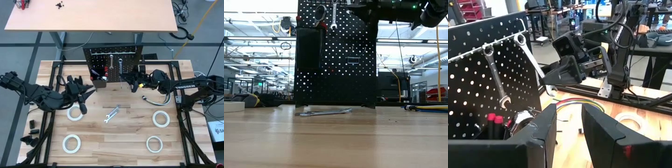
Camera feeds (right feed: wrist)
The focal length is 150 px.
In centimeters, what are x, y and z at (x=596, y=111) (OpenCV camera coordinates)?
(2.2, 1.6, 9.1)

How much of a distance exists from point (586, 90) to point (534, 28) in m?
4.267

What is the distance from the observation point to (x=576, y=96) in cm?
77.2

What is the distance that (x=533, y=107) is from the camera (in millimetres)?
457

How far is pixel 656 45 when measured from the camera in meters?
1.041

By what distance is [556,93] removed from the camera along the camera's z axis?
806 millimetres

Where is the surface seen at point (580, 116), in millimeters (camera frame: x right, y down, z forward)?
(88, 137, 650)

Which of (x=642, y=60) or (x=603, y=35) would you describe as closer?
(x=603, y=35)

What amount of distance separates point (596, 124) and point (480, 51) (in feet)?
0.844

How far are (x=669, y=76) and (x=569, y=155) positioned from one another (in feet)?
8.454

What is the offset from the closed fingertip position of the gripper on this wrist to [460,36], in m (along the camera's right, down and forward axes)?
(-0.160, -0.092, 0.115)

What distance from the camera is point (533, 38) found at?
15.262ft

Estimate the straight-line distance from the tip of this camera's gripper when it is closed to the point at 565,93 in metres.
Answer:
0.693

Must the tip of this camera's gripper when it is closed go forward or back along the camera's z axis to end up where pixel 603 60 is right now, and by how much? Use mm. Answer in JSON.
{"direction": "forward", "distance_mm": 171}

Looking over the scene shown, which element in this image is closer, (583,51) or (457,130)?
(457,130)

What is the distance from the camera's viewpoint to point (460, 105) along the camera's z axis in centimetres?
24.4

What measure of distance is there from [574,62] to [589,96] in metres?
0.477

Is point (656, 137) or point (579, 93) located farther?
point (579, 93)

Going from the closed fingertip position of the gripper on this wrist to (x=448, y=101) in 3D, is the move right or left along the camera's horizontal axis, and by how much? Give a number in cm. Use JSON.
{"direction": "left", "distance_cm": 17.8}

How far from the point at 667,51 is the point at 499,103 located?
1067 mm

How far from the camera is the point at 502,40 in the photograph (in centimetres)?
30.0

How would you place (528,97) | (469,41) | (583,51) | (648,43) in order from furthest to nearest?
(648,43)
(528,97)
(583,51)
(469,41)

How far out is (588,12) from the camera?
15.942 feet

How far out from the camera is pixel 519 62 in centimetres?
36.7

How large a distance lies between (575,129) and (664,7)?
3.504 meters

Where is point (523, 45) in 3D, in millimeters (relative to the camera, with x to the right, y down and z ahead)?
(-75, -79, 311)

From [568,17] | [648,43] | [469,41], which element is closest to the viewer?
[469,41]
